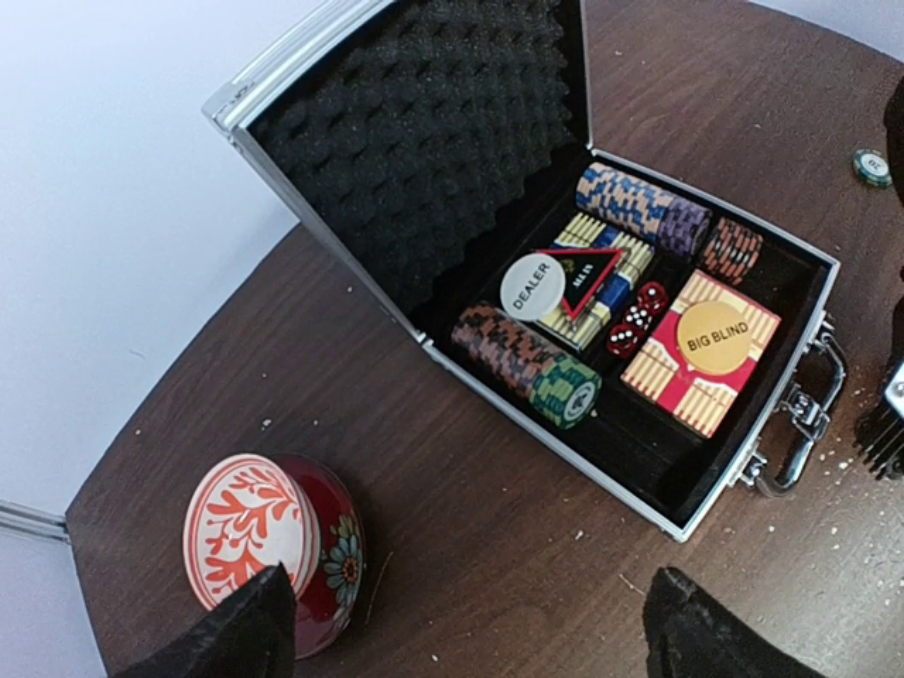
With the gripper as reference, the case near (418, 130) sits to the left.
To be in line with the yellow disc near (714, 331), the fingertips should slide 14.6 centimetres right.
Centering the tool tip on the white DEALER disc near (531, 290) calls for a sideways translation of 4.0 centimetres right.
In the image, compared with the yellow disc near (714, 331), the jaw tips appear lower.
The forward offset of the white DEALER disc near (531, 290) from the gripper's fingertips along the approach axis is 23.4 centimetres.
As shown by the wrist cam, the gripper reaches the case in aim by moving up.
